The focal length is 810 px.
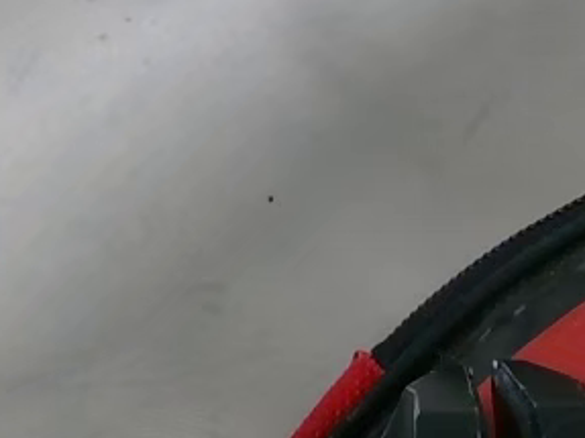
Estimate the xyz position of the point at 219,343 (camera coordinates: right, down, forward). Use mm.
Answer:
(-14, 24, 157)

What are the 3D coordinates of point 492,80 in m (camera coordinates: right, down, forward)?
(0.044, -0.031, 0.180)

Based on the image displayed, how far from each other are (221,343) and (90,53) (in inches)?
4.67

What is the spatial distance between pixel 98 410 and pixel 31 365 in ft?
0.077

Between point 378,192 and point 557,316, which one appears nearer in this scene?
point 557,316

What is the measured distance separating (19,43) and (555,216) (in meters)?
0.192

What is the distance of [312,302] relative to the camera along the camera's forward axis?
0.155 meters

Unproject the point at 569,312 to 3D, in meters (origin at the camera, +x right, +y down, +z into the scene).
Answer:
(0.040, 0.013, 0.111)

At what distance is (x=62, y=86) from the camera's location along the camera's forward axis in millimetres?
237

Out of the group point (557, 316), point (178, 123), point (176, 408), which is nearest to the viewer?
point (557, 316)

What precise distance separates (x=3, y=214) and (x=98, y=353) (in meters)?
0.060

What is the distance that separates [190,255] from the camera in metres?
0.176

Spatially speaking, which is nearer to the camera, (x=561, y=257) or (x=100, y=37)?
(x=561, y=257)

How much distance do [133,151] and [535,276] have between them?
0.119m

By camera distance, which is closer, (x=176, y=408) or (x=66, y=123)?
(x=176, y=408)

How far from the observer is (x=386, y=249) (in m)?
0.158

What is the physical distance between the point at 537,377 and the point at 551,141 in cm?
7.8

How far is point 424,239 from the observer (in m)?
0.156

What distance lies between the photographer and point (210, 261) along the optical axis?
172 millimetres

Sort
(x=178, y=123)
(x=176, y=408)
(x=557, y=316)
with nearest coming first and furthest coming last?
1. (x=557, y=316)
2. (x=176, y=408)
3. (x=178, y=123)

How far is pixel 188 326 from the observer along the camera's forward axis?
0.533 ft

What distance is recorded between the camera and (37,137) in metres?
0.225

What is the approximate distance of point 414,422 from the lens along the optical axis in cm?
8.3
